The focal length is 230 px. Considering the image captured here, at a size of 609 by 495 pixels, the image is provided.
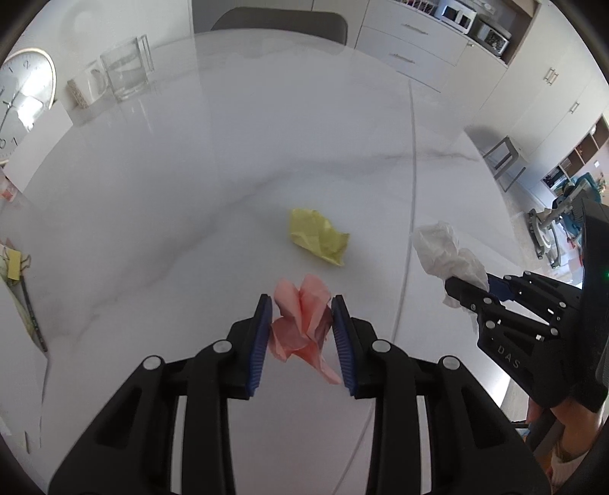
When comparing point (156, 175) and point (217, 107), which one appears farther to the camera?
point (217, 107)

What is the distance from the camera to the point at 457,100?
133.2cm

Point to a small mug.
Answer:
[86,86]

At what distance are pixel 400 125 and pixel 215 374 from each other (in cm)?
41.1

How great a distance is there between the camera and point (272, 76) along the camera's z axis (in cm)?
34.3

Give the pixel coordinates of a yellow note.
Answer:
(15,266)

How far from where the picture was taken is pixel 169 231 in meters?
0.207

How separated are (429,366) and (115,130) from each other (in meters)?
0.461

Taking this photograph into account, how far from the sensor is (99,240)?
7.46 inches

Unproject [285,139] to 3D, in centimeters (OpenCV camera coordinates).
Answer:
(-1.9, -13.9, 27.3)

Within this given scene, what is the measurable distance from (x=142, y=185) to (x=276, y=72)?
1.055 feet

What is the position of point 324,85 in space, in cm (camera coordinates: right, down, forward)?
(4.3, -29.4, 34.6)

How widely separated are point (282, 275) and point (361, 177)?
0.499 ft

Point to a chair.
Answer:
[281, 23]

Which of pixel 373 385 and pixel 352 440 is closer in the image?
pixel 373 385

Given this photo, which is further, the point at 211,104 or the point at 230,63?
the point at 230,63

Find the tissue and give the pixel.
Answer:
(443, 251)

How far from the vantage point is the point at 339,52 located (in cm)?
44.5

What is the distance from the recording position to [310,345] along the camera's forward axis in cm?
10.0

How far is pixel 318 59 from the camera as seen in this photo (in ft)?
1.318

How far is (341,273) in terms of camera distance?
213mm

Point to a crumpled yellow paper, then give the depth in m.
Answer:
[318,236], 0.203 m

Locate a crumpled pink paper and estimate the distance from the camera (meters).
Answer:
(300, 316), 0.105 meters
